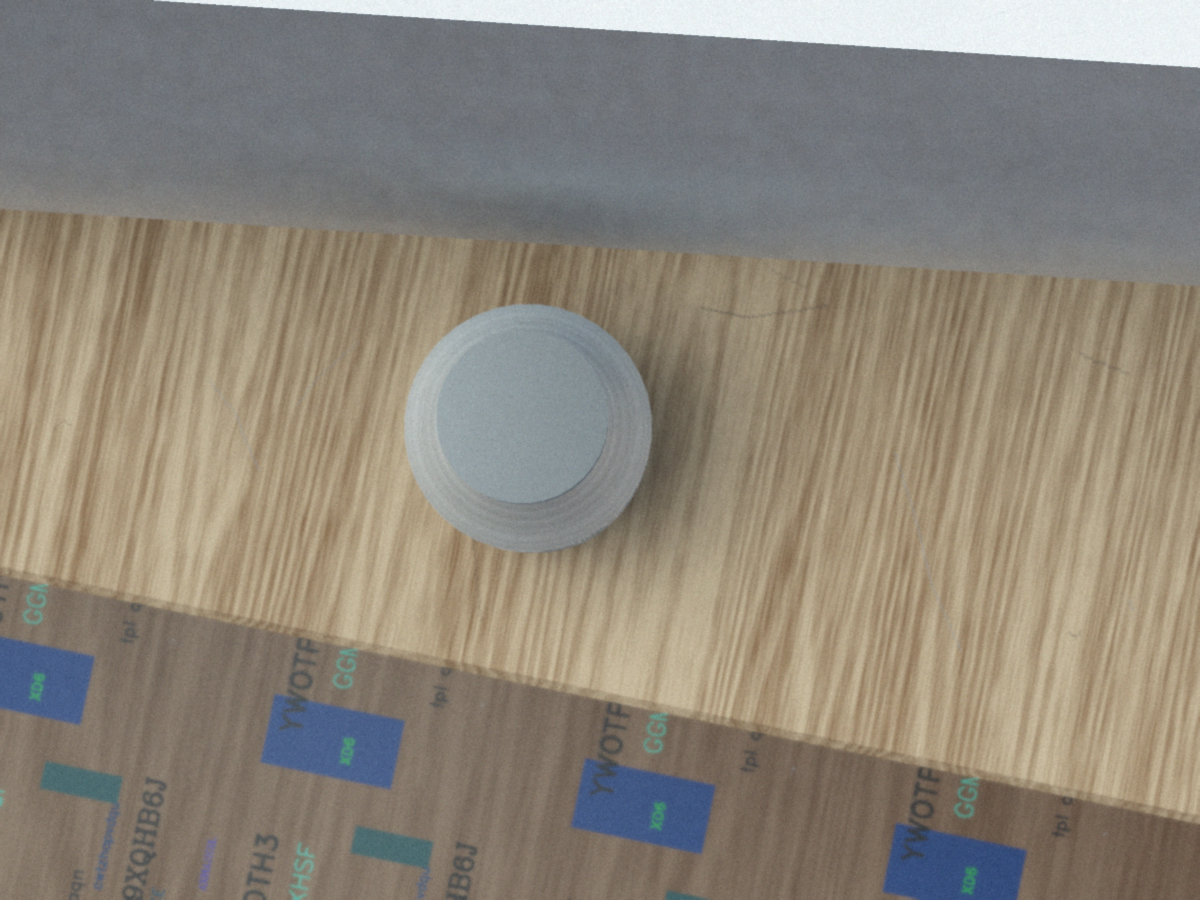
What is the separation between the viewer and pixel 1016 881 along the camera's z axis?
157.0 cm

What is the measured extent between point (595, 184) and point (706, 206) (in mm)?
30

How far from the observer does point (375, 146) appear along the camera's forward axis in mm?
496

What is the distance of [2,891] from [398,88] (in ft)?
3.98

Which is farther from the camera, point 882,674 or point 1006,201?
point 882,674

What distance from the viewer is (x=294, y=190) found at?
566mm

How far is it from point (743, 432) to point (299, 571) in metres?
0.10

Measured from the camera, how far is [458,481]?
1.718 feet

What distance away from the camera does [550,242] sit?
2.065 ft

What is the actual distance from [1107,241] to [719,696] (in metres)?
0.14

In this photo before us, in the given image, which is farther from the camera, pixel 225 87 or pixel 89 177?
pixel 89 177

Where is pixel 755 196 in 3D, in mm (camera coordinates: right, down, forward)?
(29, -46, 529)

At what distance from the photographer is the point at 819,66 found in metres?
0.39

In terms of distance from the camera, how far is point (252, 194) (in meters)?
0.58

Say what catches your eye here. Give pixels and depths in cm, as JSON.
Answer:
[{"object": "bottle", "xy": [528, 428], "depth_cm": 50.2}]

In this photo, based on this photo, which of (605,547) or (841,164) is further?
(605,547)

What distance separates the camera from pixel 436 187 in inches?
21.52

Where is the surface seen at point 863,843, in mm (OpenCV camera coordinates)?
(143, 214, 1571)
